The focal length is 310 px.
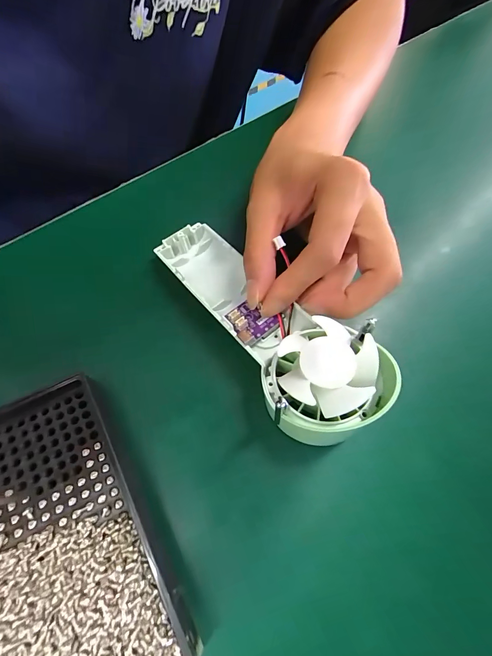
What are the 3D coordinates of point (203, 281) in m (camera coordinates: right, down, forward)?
(-0.031, -0.034, 0.224)

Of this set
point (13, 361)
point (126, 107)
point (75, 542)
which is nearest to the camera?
point (75, 542)

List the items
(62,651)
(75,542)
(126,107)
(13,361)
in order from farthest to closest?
(126,107)
(13,361)
(75,542)
(62,651)

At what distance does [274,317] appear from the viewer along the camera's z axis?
7.07 inches

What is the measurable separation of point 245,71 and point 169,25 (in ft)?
0.285

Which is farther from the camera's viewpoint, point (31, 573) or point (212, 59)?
point (212, 59)

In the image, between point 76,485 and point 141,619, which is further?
point 76,485

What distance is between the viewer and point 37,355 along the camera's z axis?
0.203 m

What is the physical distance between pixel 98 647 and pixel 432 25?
2.402ft

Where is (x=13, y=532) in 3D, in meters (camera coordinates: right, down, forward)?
(-0.105, 0.093, 0.140)

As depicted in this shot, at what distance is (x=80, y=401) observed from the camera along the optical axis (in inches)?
6.59

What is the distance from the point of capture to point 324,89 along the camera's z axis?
245 mm

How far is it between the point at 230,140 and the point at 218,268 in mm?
169

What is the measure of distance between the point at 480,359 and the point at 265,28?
0.305m

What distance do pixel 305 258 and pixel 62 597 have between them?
18.7cm

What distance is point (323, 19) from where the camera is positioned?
282mm

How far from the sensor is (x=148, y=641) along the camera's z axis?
0.395 feet

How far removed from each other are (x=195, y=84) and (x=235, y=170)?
7.1cm

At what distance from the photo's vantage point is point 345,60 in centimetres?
26.4

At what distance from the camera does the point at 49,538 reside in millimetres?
138

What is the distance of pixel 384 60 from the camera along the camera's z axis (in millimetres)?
276

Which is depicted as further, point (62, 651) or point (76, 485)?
point (76, 485)

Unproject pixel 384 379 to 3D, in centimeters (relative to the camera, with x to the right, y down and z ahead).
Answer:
(6.7, 2.5, 15.0)
